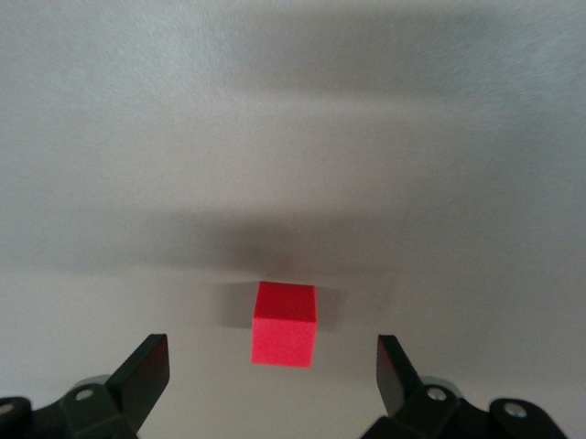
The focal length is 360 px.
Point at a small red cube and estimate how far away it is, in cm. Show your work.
Position in the image: (286, 310)
Endpoints: (281, 365), (288, 284)
Size in the image = sqrt((288 - 281)^2 + (365 - 284)^2) = 81 px
True size: about 4.6 cm
Distance from the camera = focal length * true size / size in the image = 360 * 4.6 / 81 = 20.4 cm
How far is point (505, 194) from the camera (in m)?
0.189
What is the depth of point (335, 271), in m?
0.214
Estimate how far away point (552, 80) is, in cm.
16.4
